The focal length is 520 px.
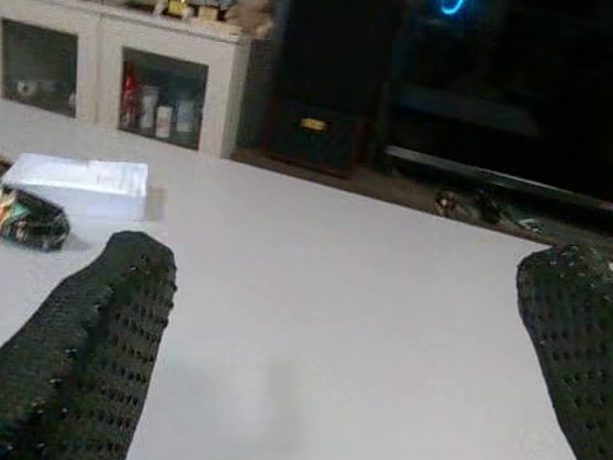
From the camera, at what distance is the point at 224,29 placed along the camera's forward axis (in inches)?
49.25

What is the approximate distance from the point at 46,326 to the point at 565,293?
0.259 feet

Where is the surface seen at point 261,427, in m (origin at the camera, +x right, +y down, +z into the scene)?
(-0.029, 0.129, 0.338)

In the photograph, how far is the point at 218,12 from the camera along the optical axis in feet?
4.974

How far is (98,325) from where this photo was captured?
0.068m

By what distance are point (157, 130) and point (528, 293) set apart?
1.424 meters

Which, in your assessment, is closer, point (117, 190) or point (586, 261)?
point (586, 261)

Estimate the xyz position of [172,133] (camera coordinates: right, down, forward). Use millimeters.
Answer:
(-370, -268, 1416)

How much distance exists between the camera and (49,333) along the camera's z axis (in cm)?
6.5

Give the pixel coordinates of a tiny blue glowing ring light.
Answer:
(450, 0)

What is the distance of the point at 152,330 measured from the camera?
0.089 metres

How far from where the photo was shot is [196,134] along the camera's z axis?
4.610ft

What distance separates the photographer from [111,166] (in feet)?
2.144

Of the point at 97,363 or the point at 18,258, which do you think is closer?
the point at 97,363

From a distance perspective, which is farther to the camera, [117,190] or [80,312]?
[117,190]

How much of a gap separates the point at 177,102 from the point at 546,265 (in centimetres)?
143.7

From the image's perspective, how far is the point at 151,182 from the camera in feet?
2.358

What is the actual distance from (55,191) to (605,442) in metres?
0.588
